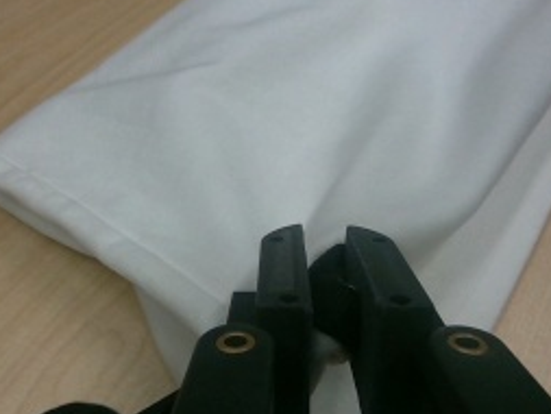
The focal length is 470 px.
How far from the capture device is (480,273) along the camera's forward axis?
0.473 feet

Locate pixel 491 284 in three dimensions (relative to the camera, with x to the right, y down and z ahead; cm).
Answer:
(6.5, 2.3, 14.1)

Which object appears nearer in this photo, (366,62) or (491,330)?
(491,330)

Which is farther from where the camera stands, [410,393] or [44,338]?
[44,338]

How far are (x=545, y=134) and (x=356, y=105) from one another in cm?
8.2

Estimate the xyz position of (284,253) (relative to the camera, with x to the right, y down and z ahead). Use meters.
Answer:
(0.002, 0.009, 0.094)

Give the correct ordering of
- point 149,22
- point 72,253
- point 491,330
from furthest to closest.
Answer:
point 149,22 → point 72,253 → point 491,330

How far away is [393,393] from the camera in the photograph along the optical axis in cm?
7.2

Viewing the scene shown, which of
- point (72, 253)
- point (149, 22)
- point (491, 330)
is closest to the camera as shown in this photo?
point (491, 330)

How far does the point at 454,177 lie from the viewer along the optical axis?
0.15 meters

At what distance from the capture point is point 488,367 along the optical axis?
6.2 cm

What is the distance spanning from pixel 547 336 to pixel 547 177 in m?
0.07

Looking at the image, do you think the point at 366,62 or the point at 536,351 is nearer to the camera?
the point at 536,351

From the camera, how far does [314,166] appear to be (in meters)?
0.14

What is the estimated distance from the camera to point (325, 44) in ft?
0.61

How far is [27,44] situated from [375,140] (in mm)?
187

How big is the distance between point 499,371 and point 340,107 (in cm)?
11.9

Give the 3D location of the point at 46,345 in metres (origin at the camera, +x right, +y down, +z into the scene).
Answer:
(-0.068, 0.041, 0.138)

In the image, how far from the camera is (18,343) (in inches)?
5.47

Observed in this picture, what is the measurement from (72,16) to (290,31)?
134mm

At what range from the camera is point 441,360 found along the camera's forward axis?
0.06 meters

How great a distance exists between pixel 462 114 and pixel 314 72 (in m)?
0.06

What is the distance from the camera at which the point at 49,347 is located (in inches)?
5.44
